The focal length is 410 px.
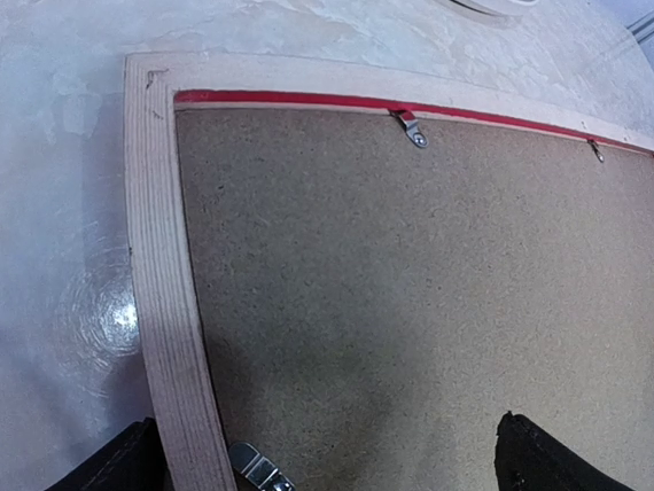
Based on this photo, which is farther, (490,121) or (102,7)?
(490,121)

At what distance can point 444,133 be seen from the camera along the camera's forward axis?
161mm

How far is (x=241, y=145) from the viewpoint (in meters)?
0.121

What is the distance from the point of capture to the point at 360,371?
0.117m

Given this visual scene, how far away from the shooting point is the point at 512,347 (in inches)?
5.67

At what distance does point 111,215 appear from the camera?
0.109 m

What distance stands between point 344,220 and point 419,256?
0.098 feet

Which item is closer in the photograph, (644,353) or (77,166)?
(77,166)

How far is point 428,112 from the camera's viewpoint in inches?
6.18

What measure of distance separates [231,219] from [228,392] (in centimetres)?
4.8

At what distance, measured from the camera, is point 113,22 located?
0.411ft

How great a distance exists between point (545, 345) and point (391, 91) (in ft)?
0.402

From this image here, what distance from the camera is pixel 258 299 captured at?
110 mm

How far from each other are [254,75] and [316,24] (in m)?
0.067

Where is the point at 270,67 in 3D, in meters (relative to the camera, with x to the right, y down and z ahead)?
(-0.018, -0.058, 0.123)

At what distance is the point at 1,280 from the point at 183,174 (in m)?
0.063

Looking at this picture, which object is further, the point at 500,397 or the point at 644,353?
the point at 644,353

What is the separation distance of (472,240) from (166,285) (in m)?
0.111

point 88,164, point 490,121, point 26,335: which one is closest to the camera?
point 26,335

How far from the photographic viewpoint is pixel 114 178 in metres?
0.112

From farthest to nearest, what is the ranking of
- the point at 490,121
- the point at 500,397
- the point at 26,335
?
the point at 490,121, the point at 500,397, the point at 26,335

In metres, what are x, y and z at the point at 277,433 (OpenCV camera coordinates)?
(-0.013, 0.051, 0.101)

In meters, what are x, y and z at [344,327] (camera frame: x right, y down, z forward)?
(0.005, 0.024, 0.118)
